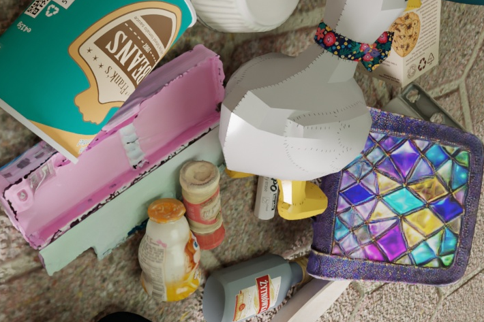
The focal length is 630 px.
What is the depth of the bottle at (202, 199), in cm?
64.9
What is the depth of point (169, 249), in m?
0.605
